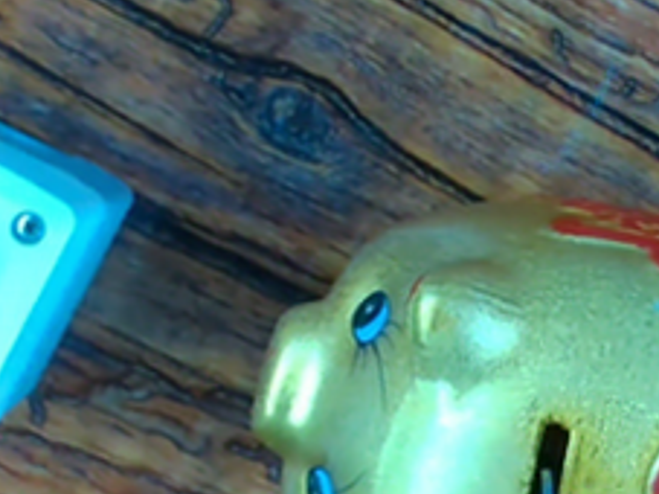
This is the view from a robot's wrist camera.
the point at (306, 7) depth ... 403 millimetres
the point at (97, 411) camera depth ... 421 millimetres
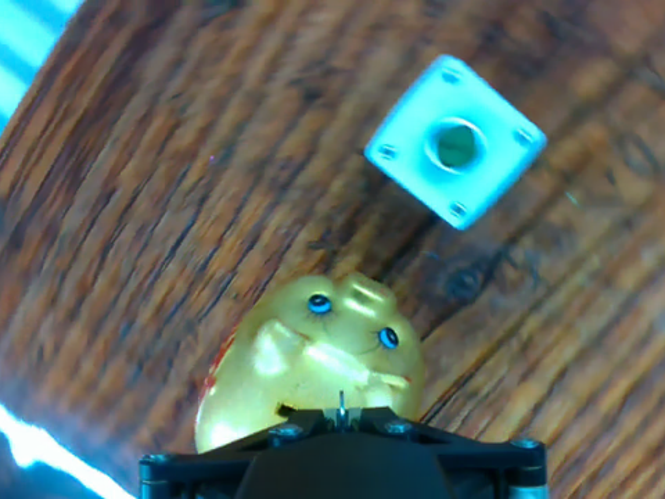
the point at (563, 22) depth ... 402 millimetres
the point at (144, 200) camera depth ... 439 millimetres
